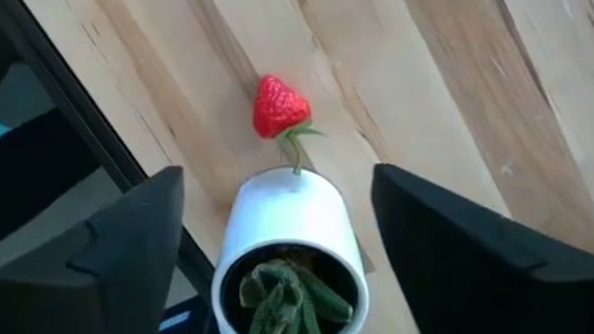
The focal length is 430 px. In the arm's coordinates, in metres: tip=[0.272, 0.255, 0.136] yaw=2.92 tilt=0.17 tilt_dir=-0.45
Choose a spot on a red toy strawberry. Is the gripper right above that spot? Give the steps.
Red toy strawberry: pixel (282, 107)
Where the gripper would land: (306, 58)
Gap right in the picture ≈ -0.011 m
Gap up in the picture ≈ -0.021 m
Picture right, in the arm's axes = (cos(yaw), sin(yaw)) = (cos(2.92), sin(2.92)) = (-0.976, 0.220)
Picture up, in the arm's axes = (-sin(yaw), cos(yaw)) = (-0.220, -0.976)
Move = gap right · picture right + gap up · picture up = -0.011 · (-0.976, 0.220) + (-0.021) · (-0.220, -0.976) = (0.015, 0.018) m
Goal = tip + move = (0.272, 0.255) + (0.015, 0.018) = (0.287, 0.273) m
Distance to move = √(0.015² + 0.018²) = 0.023 m
Lined up (within 0.02 m)? 0.023 ≥ 0.02, so no
